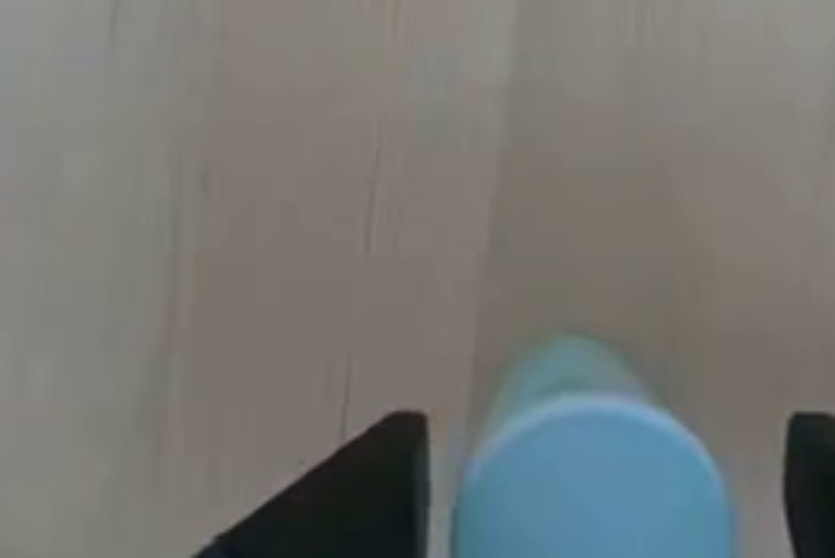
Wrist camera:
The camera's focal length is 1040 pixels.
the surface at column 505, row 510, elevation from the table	6.4 centimetres
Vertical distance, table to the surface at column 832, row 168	0.0 centimetres
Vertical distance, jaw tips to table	4.5 centimetres
